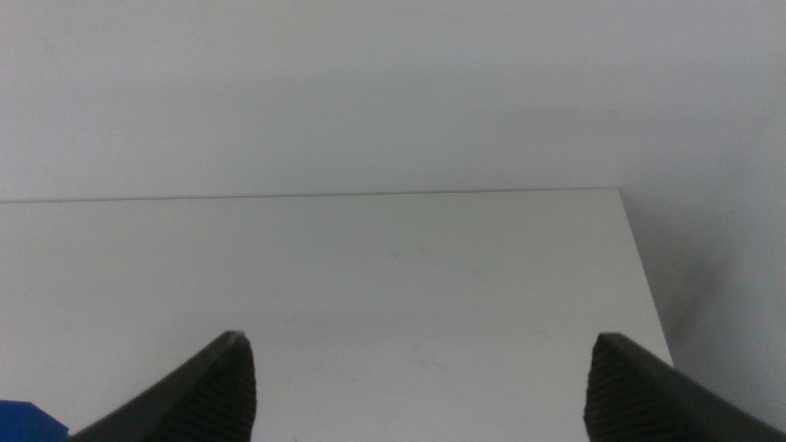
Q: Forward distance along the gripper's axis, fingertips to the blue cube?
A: 21.4cm
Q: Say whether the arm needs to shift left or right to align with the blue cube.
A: left
